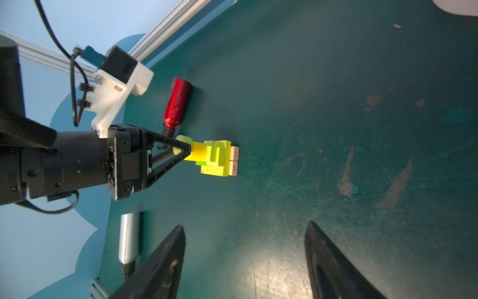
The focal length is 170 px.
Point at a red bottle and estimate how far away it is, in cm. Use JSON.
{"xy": [175, 103], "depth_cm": 41.5}
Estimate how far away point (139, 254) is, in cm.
46.4
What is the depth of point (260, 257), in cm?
25.8
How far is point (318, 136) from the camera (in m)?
0.238
